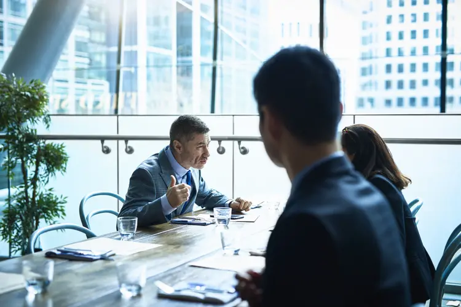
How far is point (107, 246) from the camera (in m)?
2.19
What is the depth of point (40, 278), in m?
1.59
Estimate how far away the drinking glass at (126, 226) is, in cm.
235.2
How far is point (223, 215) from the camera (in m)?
2.66
